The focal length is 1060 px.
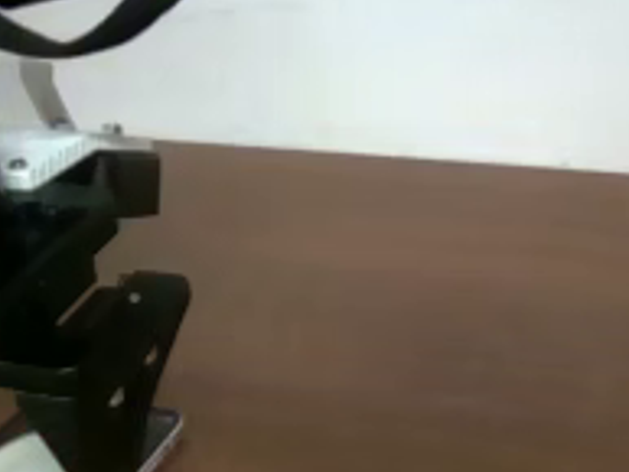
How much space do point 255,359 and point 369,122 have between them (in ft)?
0.792

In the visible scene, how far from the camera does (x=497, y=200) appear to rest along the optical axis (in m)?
0.598

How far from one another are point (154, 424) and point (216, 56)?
1.069 ft

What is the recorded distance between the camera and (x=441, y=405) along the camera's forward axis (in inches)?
16.78

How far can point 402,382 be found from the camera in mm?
445

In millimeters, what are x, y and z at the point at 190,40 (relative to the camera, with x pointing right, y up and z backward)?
(-77, 125, -699)

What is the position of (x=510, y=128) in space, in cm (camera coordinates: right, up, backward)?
(11.9, 6.5, -63.4)

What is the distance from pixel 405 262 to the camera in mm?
544

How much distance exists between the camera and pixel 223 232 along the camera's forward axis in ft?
1.969

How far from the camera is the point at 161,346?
326 millimetres

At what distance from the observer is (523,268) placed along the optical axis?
52.3 centimetres

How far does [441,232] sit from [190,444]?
207 millimetres

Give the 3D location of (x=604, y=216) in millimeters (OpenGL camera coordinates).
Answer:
(159, 11, -566)

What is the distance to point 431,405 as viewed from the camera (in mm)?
427

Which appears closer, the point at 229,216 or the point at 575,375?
the point at 575,375

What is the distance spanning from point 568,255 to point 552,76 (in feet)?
0.424

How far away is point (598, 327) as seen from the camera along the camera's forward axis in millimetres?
467

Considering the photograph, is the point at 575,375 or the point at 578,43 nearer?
the point at 575,375

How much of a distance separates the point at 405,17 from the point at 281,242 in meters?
0.160

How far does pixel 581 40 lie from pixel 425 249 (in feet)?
0.511
